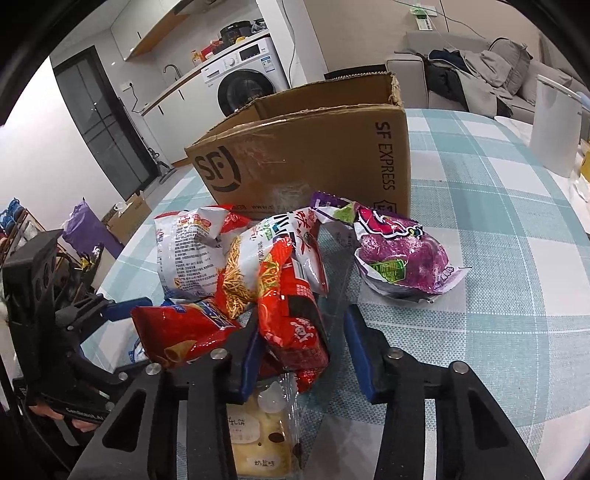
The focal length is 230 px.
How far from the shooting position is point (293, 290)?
10.9cm

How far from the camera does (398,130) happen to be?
0.408 ft

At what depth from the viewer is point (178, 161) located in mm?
2443

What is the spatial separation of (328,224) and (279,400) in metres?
0.12

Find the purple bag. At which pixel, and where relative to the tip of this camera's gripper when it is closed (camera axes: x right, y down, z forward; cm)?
(399, 258), offset (5.4, -3.5, -0.5)

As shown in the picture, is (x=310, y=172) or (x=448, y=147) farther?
(x=448, y=147)

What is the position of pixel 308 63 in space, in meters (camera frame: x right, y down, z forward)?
(0.020, -1.453, 1.258)

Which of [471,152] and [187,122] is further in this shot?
[187,122]

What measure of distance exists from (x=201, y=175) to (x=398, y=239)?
221mm

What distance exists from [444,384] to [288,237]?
0.12m

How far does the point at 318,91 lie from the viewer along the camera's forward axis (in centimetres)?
25.9

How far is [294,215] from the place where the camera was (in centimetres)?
16.2

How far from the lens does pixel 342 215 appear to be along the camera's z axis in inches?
5.68

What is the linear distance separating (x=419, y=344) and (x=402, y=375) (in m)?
0.08

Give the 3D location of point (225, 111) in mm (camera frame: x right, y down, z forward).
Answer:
(-696, -1245, 1584)

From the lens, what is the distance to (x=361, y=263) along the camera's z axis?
0.390ft

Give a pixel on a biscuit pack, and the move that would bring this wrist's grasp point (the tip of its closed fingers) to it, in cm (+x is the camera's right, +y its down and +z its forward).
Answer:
[257, 435], offset (-3.0, 7.4, -2.5)

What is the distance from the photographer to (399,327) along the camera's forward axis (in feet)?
0.48

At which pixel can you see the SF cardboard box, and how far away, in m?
[313,155], 0.167 m

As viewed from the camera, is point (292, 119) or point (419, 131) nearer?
point (292, 119)

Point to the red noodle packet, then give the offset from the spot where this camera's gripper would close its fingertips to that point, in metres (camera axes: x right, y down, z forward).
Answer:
[292,314], offset (-0.007, -0.010, -0.030)
